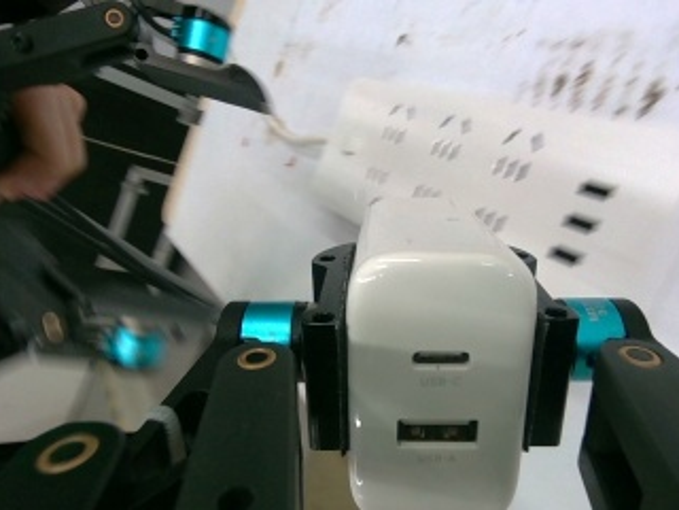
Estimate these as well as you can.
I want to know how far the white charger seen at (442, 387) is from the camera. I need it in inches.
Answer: 3.0 inches
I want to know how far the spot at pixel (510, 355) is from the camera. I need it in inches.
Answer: 2.9 inches
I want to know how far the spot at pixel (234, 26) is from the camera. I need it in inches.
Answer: 21.5 inches
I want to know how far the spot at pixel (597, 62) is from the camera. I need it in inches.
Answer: 8.3 inches
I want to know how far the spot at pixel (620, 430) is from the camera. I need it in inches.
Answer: 2.3 inches
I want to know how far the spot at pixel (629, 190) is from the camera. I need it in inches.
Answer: 6.4 inches
